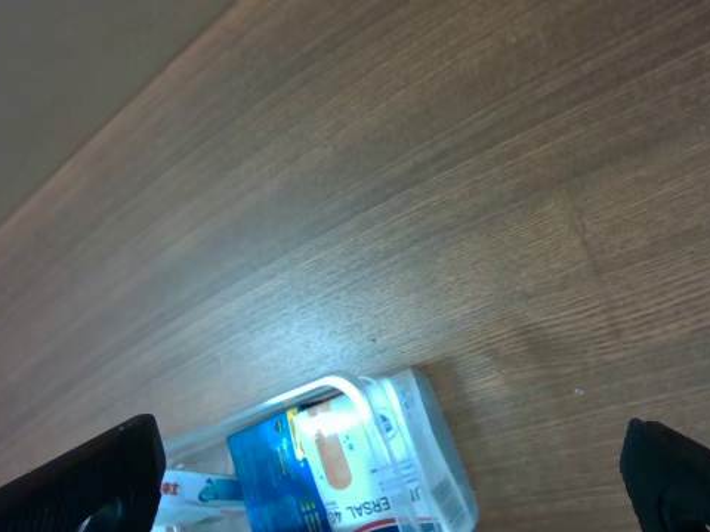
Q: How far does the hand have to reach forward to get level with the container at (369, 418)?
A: 15.3 cm
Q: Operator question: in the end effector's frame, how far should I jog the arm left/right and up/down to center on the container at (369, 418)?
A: 2.3 cm left, 13.4 cm down
